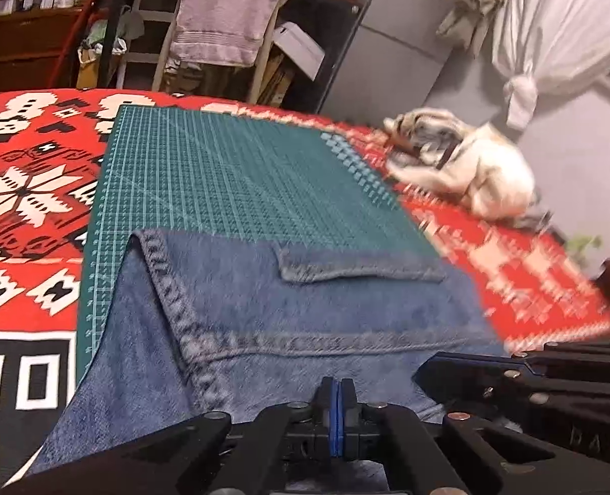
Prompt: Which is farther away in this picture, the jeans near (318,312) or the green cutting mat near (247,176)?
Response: the green cutting mat

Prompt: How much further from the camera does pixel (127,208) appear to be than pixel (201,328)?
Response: approximately 9.2 cm

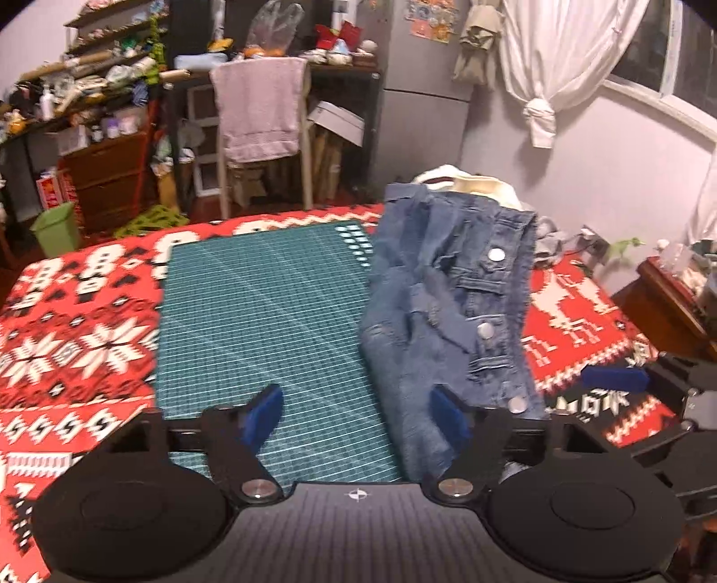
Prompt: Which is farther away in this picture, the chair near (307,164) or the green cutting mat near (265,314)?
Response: the chair

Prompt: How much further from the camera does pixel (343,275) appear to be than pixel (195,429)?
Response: approximately 33.5 cm

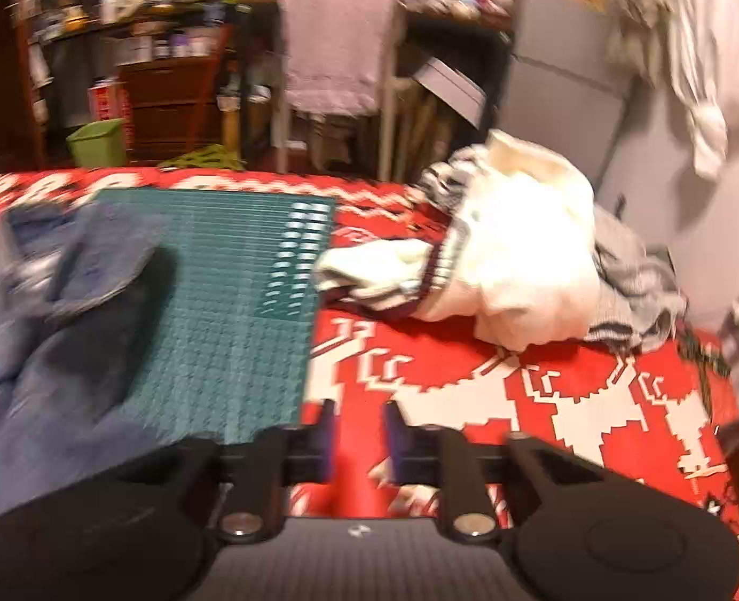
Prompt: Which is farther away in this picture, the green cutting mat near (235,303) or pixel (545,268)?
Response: the green cutting mat near (235,303)

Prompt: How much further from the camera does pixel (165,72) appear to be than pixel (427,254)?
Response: approximately 105.0 cm

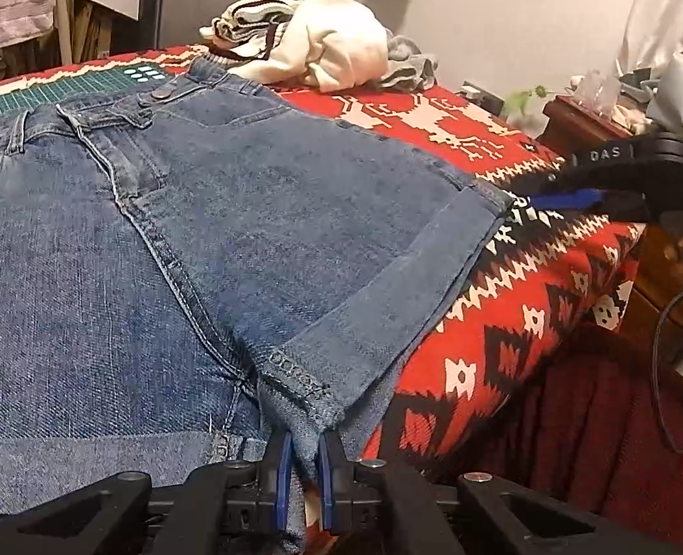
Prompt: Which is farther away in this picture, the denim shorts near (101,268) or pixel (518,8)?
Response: pixel (518,8)

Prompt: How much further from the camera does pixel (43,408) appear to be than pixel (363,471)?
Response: approximately 5.3 cm

